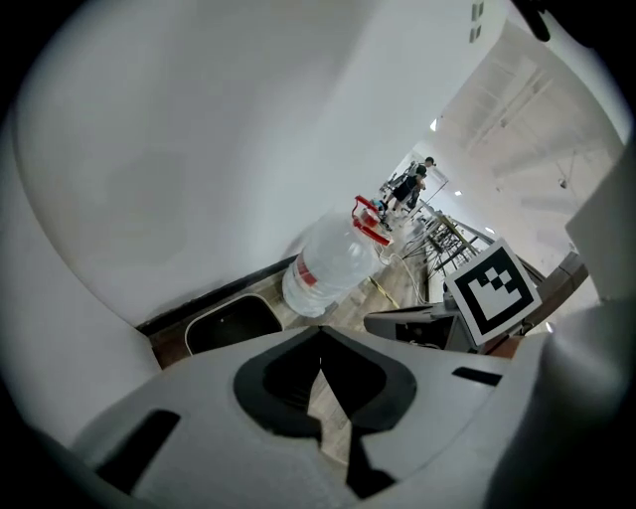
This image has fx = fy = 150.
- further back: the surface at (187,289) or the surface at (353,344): the surface at (187,289)
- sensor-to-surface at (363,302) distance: 0.941 m
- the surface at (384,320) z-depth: 0.168 m
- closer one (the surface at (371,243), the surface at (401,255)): the surface at (371,243)
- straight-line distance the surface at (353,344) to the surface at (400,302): 1.359 m
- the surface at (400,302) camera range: 1.169 m
